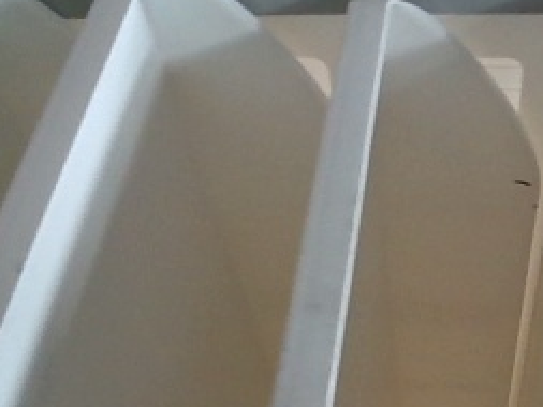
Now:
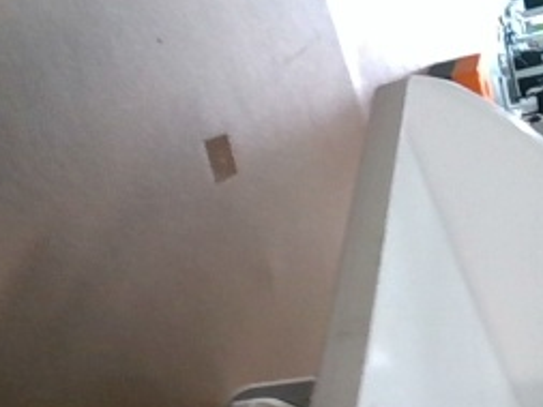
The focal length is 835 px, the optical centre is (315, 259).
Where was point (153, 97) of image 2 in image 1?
out of view
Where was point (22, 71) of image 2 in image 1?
out of view
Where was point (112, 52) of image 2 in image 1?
out of view
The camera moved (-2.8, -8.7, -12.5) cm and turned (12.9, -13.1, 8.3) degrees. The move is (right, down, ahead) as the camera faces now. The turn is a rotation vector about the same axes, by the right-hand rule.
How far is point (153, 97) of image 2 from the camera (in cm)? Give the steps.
In image 1: out of view, so can't triangulate
Depth ≈ 40.7 cm
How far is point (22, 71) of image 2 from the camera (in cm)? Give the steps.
In image 1: out of view, so can't triangulate
Depth ≈ 32.1 cm
